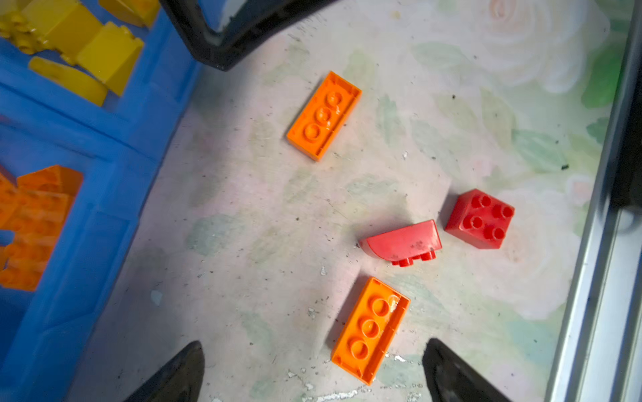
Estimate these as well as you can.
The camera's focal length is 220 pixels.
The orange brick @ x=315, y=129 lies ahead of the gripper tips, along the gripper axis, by 13.2 cm.
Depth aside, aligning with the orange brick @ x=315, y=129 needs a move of 0.1 cm right and 6.3 cm up.
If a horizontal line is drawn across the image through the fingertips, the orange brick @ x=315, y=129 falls above it.
